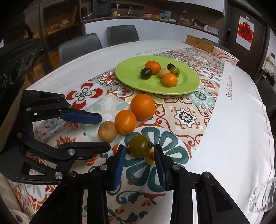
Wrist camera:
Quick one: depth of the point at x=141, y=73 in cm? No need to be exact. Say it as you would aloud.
Twenty-three centimetres.
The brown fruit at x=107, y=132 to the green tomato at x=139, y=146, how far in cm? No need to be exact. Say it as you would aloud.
Four centimetres.
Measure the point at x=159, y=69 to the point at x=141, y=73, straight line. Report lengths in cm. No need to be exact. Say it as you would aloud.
Five centimetres.
